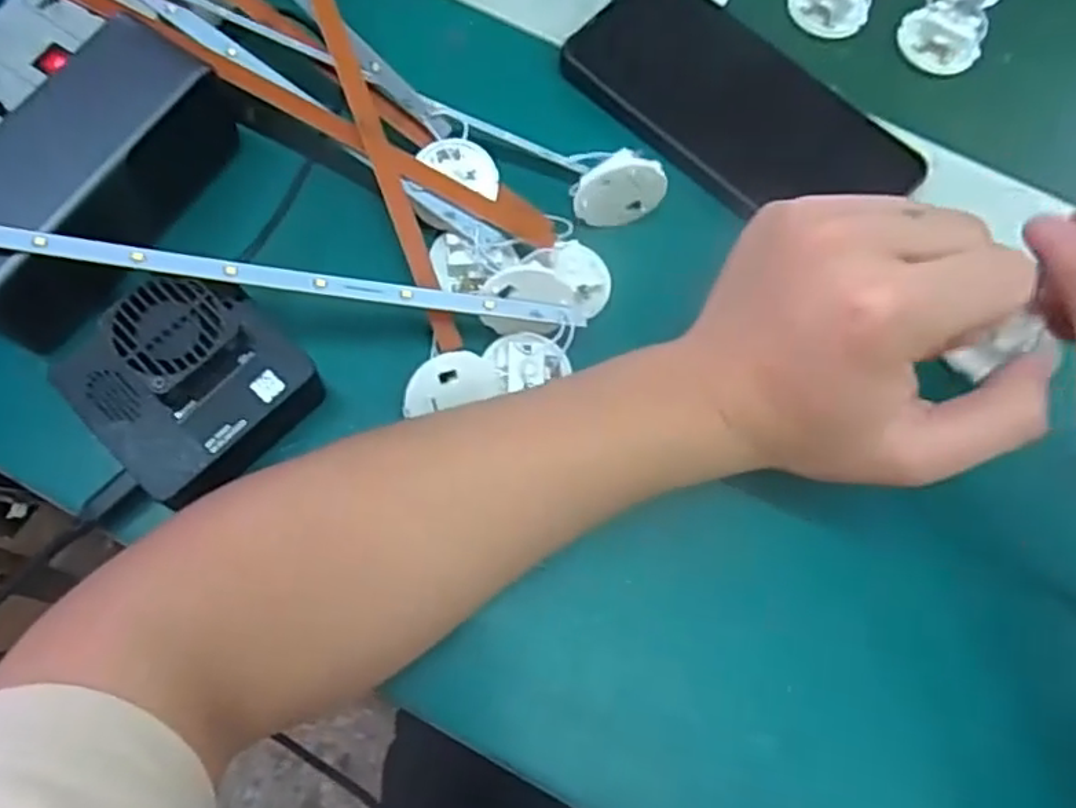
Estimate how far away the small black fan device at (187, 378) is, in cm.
29.6
